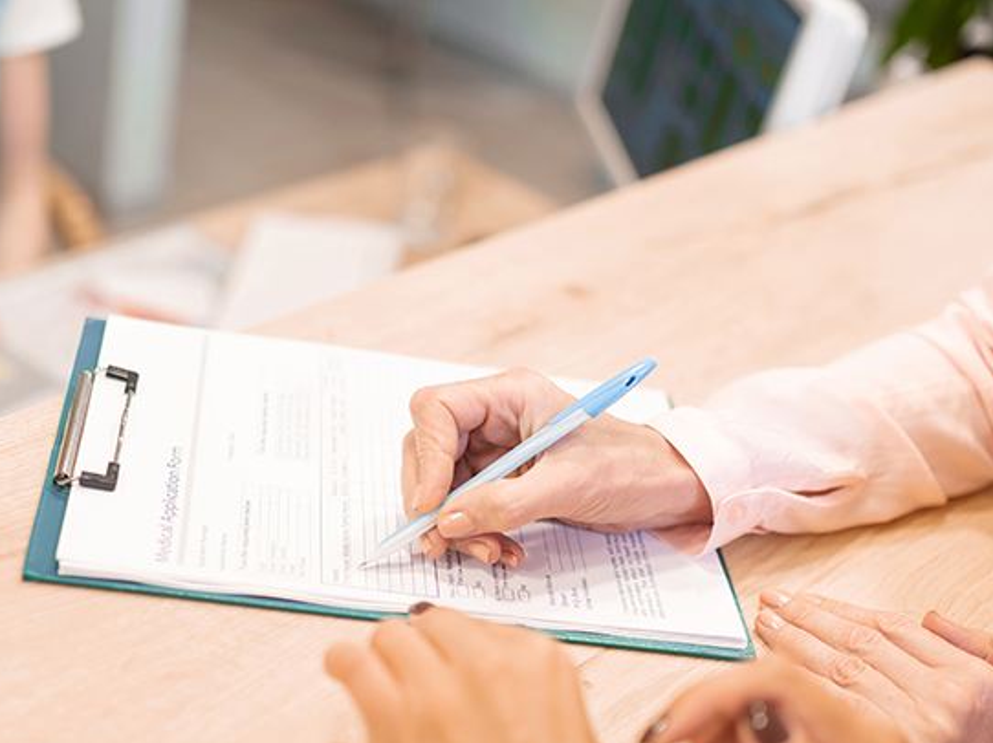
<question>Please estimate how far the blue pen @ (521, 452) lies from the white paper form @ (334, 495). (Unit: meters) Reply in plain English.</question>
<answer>The distance is about 0.080 m.</answer>
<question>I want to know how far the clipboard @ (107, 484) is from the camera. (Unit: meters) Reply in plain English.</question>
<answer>Around 0.755 m.</answer>
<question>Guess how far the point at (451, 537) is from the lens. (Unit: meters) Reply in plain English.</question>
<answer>Close to 0.753 m.</answer>
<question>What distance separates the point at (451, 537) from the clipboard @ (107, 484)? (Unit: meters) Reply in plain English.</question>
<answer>That's roughly 0.138 m.</answer>
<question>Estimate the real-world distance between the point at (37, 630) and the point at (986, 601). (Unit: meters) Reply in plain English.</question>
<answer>My estimate is 0.396 m.</answer>
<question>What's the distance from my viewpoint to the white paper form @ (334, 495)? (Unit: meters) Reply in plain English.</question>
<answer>Somewhere near 0.783 m.</answer>
